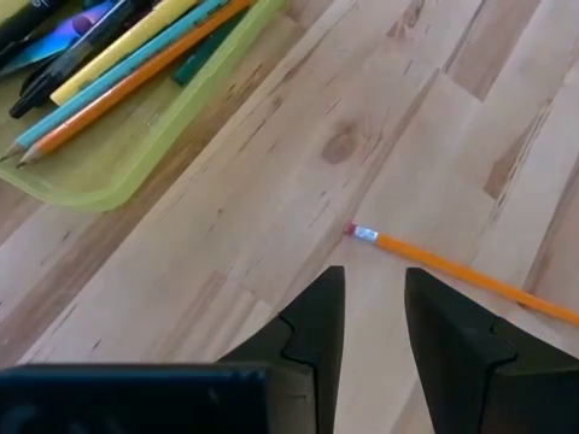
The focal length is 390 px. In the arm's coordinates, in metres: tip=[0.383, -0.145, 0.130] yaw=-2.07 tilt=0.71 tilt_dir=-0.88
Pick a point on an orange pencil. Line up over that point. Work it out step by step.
Orange pencil: at (360, 233)
Where the gripper would land: (297, 315)
Gap right in the picture ≈ 0.035 m
Gap up in the picture ≈ 0.050 m
Picture right, in the arm's axes = (cos(yaw), sin(yaw)) = (cos(-2.07), sin(-2.07)) = (-0.479, -0.878)
Picture up, in the arm's axes = (-sin(yaw), cos(yaw)) = (0.878, -0.479)
Move = gap right × picture right + gap up × picture up = 0.035 × (-0.479, -0.878) + 0.050 × (0.878, -0.479) = (0.027, -0.055) m
New position = tip + move = (0.383, -0.145) + (0.027, -0.055) = (0.410, -0.200) m
Length of the move = √(0.027² + (-0.055)²) = 0.061 m
Lined up before the move (within 0.02 m)? 0.061 ≥ 0.02, so no
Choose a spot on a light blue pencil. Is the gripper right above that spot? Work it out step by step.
Light blue pencil: at (59, 118)
Where the gripper would land: (297, 315)
Gap right in the picture ≈ -0.135 m
Gap up in the picture ≈ 0.099 m
Picture right, in the arm's axes = (cos(yaw), sin(yaw)) = (cos(-2.07), sin(-2.07)) = (-0.479, -0.878)
Picture up, in the arm's axes = (-sin(yaw), cos(yaw)) = (0.878, -0.479)
Move = gap right × picture right + gap up × picture up = -0.135 × (-0.479, -0.878) + 0.099 × (0.878, -0.479) = (0.152, 0.071) m
New position = tip + move = (0.383, -0.145) + (0.152, 0.071) = (0.535, -0.074) m
Length of the move = √(0.152² + 0.071²) = 0.168 m
Lined up (within 0.02 m)? 0.168 ≥ 0.02, so no
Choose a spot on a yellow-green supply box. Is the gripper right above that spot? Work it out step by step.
Yellow-green supply box: at (89, 176)
Where the gripper would land: (297, 315)
Gap right in the picture ≈ -0.118 m
Gap up in the picture ≈ 0.071 m
Picture right, in the arm's axes = (cos(yaw), sin(yaw)) = (cos(-2.07), sin(-2.07)) = (-0.479, -0.878)
Picture up, in the arm's axes = (-sin(yaw), cos(yaw)) = (0.878, -0.479)
Move = gap right × picture right + gap up × picture up = -0.118 × (-0.479, -0.878) + 0.071 × (0.878, -0.479) = (0.119, 0.070) m
New position = tip + move = (0.383, -0.145) + (0.119, 0.070) = (0.502, -0.075) m
Length of the move = √(0.119² + 0.070²) = 0.138 m
Lined up (within 0.02 m)? 0.138 ≥ 0.02, so no
